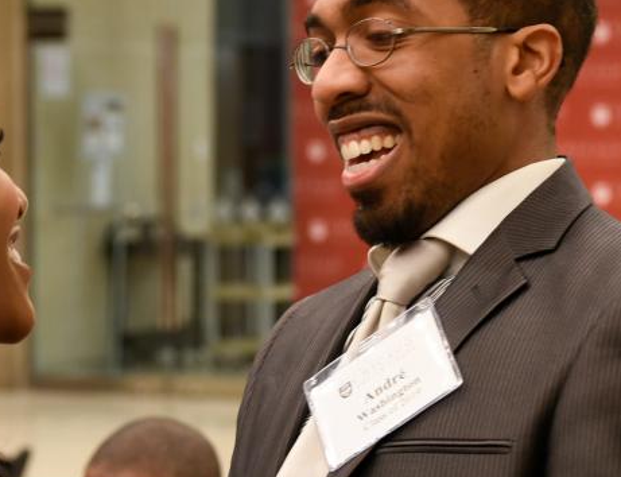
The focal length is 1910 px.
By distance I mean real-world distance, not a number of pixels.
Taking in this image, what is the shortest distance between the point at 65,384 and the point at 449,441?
12.2 m

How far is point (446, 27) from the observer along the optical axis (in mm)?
2300

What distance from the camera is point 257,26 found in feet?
43.6

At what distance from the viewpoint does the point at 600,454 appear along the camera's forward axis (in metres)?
1.96

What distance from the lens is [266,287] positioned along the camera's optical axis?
13272 millimetres

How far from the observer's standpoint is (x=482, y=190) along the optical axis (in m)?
2.29

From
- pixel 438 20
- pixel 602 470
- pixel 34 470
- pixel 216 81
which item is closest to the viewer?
pixel 602 470

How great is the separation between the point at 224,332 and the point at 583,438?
11.5 metres

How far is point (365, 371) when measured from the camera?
87.2 inches

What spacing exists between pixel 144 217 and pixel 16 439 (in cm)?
316

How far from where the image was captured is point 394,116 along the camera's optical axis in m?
2.31

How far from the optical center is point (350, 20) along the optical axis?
92.1 inches

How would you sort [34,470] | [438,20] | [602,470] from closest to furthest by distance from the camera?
[602,470], [438,20], [34,470]

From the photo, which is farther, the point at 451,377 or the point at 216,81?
the point at 216,81

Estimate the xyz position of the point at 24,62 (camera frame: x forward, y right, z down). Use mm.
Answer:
(14142, -2126, -1310)

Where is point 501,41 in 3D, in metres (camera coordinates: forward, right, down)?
(2.31, 0.23, -0.24)

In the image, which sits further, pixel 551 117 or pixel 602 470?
pixel 551 117

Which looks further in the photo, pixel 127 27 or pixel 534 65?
pixel 127 27

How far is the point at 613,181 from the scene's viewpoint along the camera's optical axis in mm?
9203

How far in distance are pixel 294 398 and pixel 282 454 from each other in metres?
0.09

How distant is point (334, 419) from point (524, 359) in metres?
0.25

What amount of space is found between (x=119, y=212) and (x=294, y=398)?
1156 centimetres

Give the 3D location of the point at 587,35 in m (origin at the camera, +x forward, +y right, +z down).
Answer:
(2.41, 0.35, -0.25)
